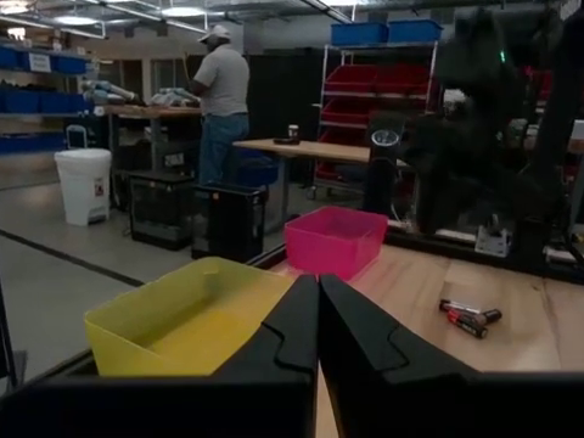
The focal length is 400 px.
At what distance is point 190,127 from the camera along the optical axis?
3747mm

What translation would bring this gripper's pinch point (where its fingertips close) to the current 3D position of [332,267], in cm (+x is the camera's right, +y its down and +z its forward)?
(5.4, 5.3, 49.0)

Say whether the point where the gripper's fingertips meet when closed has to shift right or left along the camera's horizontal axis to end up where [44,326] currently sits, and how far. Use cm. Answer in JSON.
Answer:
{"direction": "left", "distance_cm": 118.8}

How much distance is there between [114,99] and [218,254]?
80.39 inches

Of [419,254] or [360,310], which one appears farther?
[419,254]

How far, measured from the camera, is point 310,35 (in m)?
5.04

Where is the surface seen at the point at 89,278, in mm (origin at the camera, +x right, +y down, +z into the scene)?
(-1237, 360, 2362)

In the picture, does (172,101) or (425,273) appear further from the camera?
(172,101)

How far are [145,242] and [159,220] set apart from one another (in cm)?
22.1

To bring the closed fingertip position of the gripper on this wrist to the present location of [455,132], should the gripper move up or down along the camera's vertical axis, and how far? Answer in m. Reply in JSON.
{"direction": "up", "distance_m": 0.112}

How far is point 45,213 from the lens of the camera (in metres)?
3.57

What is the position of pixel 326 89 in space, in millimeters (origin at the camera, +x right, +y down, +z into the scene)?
(354, -1334, 4080)

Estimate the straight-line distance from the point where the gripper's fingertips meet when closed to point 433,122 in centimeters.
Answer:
38.6

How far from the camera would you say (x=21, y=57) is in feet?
14.74

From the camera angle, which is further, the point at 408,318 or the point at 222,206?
the point at 222,206

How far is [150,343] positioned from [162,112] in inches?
131.73

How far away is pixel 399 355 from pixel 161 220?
3059 millimetres

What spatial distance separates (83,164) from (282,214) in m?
1.72

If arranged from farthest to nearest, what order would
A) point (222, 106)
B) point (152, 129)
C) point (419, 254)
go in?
1. point (152, 129)
2. point (222, 106)
3. point (419, 254)

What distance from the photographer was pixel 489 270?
67.3 centimetres

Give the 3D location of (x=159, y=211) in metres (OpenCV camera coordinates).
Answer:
(-0.993, -0.059, 2.938)

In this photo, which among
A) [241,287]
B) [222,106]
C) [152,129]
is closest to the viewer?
[241,287]

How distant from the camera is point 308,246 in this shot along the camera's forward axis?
0.61 m

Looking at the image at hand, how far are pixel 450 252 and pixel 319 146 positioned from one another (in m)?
2.65

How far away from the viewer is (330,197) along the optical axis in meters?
4.32

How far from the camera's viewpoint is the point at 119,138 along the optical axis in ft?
11.75

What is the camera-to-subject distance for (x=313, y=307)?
0.08 m
